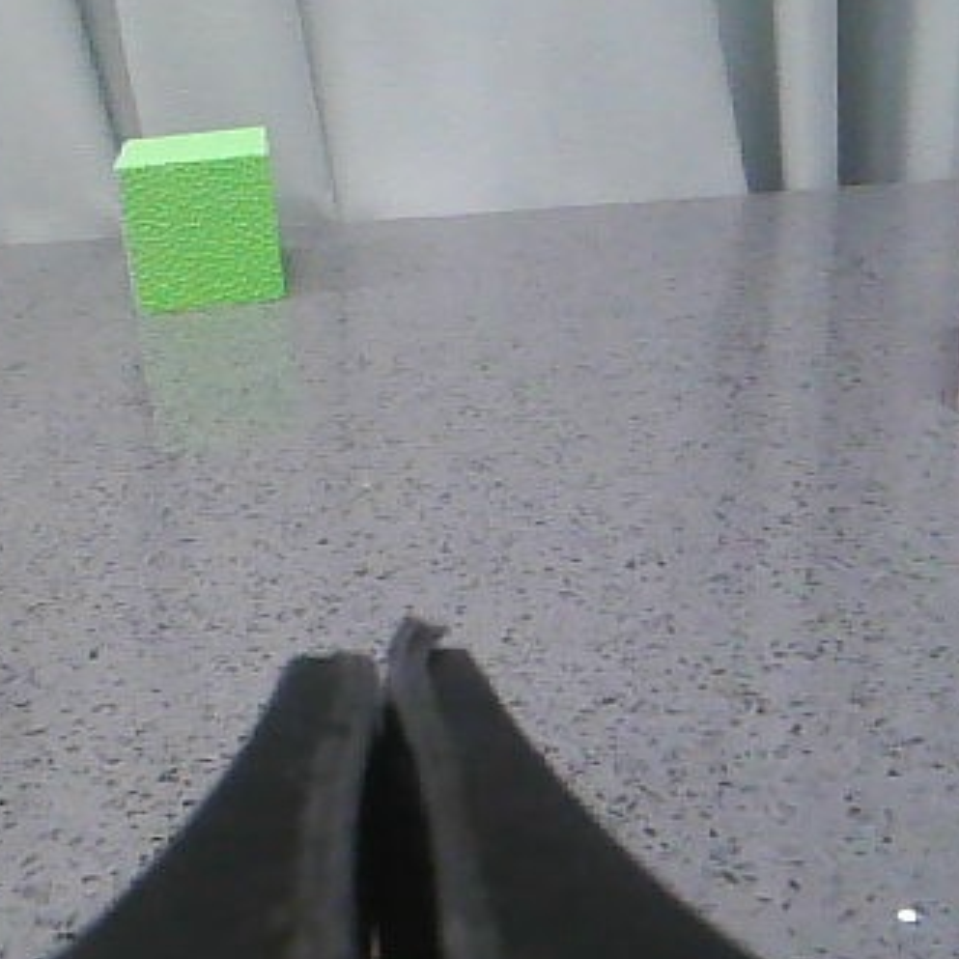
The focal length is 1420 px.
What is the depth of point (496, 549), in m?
0.355
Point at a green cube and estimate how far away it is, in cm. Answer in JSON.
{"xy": [195, 189], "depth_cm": 55.6}
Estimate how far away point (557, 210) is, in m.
0.677
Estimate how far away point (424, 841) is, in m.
0.091
